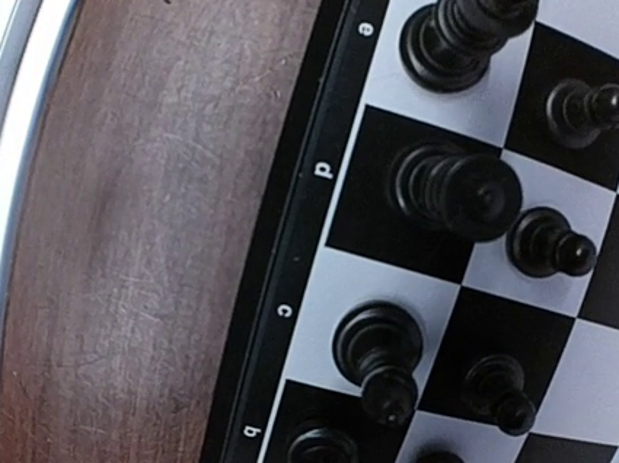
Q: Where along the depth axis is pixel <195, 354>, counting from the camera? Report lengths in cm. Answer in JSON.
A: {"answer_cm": 12.6}
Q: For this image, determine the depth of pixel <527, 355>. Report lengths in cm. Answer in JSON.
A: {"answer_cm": 10.6}
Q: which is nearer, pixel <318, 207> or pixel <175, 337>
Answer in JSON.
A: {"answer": "pixel <318, 207>"}
